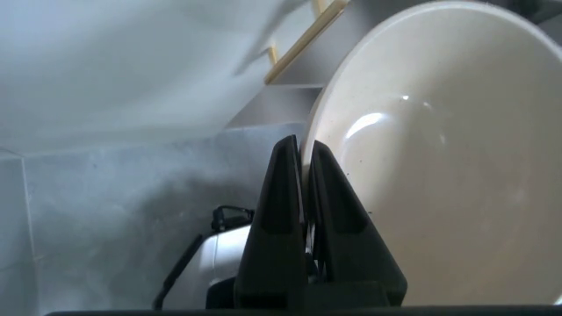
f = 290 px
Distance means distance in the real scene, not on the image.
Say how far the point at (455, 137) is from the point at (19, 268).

0.792 meters

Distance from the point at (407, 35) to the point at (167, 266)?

0.821 meters

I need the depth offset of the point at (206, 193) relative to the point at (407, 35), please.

0.719 meters

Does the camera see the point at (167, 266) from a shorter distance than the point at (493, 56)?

no

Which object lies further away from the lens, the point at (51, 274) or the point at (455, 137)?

the point at (51, 274)

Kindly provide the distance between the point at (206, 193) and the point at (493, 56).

0.787 meters

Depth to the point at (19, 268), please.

0.578 meters

